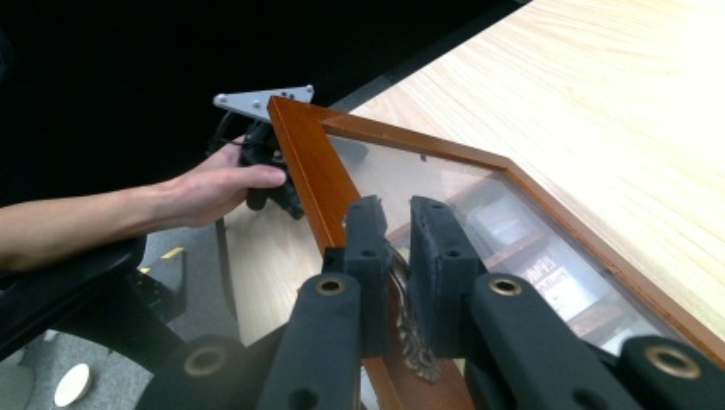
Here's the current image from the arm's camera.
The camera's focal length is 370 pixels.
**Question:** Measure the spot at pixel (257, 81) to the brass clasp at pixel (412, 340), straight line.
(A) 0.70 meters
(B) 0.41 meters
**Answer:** A

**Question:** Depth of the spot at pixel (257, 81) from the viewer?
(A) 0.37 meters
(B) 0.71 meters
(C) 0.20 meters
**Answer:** B

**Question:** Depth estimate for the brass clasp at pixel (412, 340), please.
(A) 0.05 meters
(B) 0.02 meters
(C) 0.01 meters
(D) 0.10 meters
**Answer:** D

